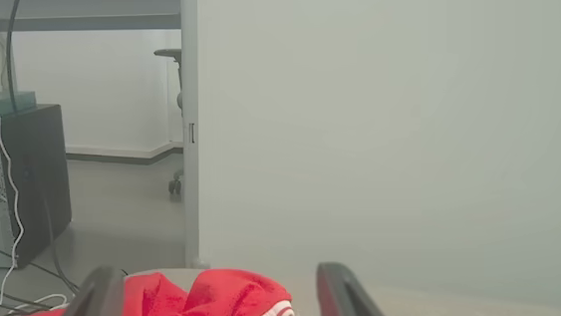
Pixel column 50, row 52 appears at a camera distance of 315.5 cm.
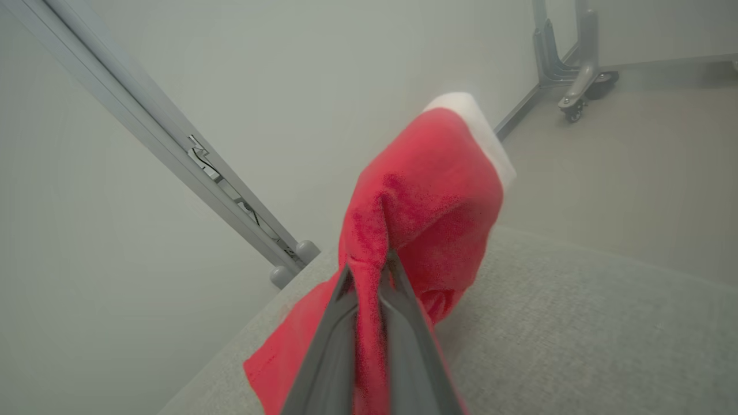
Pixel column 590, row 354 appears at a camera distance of 12.1 cm.
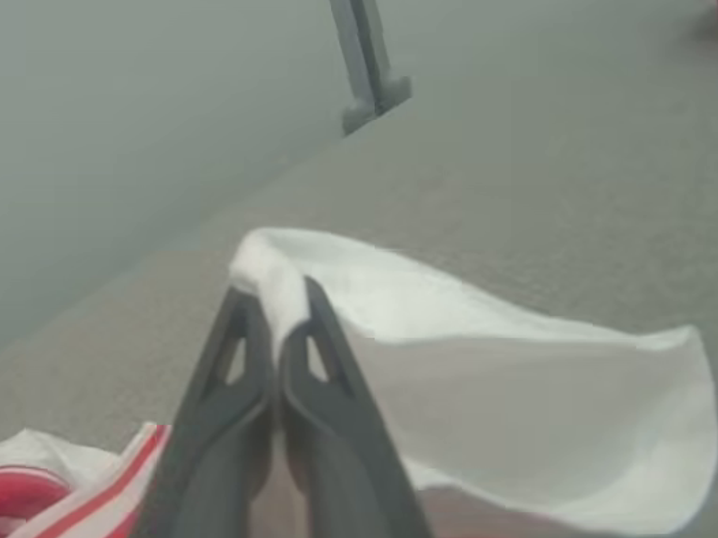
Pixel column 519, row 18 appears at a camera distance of 93.2 cm.
